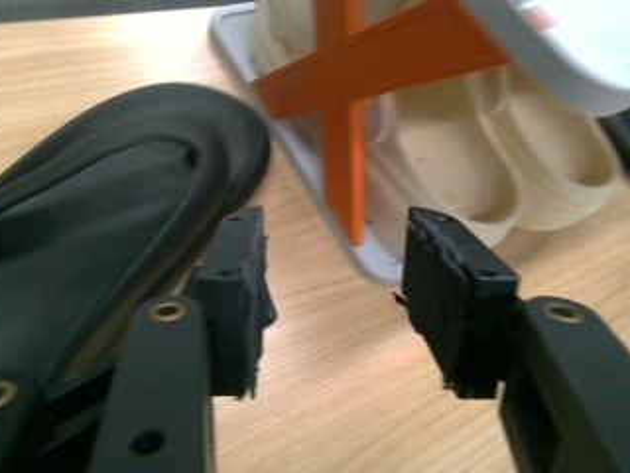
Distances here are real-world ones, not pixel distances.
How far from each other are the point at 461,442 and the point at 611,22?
21.4cm

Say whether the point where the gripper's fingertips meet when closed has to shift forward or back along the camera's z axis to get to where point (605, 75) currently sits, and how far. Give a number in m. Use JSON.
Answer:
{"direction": "forward", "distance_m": 0.023}

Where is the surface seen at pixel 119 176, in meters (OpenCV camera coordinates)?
(-0.113, -0.035, 0.239)

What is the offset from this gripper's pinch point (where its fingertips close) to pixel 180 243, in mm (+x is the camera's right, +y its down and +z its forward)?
(-68, 1, 88)

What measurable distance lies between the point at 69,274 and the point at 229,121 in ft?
0.448

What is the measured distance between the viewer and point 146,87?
0.895 ft

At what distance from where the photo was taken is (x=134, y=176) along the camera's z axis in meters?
0.243

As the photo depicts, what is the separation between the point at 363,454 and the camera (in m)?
0.228

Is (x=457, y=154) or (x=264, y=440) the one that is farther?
(x=457, y=154)

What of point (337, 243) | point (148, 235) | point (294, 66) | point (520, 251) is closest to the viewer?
point (148, 235)

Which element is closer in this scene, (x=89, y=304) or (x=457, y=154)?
(x=89, y=304)

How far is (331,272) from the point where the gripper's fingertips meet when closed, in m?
0.161

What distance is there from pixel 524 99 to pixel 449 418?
0.693 feet

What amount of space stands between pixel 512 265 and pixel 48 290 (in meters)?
0.298

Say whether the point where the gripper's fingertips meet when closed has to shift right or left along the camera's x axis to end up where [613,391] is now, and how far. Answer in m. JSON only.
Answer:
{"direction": "right", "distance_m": 0.033}

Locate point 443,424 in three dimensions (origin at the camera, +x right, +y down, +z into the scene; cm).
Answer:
(7.4, 10.8, 24.8)

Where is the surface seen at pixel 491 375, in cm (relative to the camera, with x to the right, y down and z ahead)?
(3.3, 2.6, 8.3)

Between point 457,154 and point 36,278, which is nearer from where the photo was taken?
point 36,278

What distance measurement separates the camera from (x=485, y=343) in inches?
3.15

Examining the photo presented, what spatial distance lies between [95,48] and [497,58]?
27.6 cm

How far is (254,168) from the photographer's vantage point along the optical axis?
269 millimetres

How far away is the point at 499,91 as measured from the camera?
28.3cm

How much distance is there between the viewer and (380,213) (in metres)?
0.267

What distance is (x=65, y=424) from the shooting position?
0.061 m

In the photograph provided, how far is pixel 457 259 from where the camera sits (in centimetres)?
8.3

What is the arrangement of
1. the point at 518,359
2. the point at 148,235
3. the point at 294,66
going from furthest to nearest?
1. the point at 294,66
2. the point at 148,235
3. the point at 518,359

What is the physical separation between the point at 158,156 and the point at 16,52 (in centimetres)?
13.5
